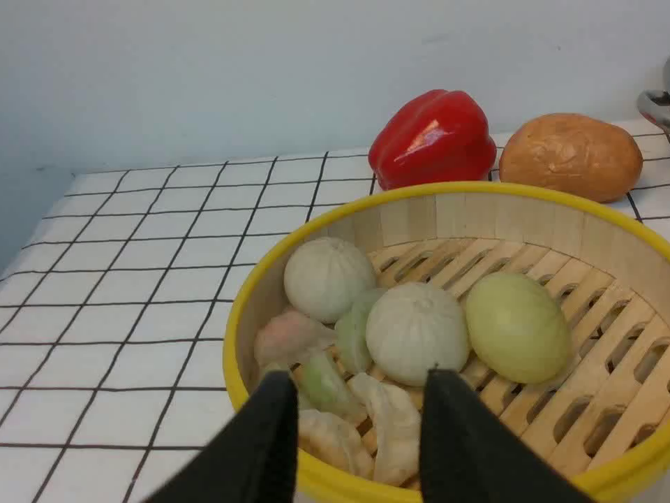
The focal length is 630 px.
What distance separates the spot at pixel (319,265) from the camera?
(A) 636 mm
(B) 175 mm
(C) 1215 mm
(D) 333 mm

D

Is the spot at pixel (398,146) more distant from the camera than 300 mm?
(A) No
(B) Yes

B

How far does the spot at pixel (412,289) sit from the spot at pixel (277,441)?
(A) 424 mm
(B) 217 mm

B

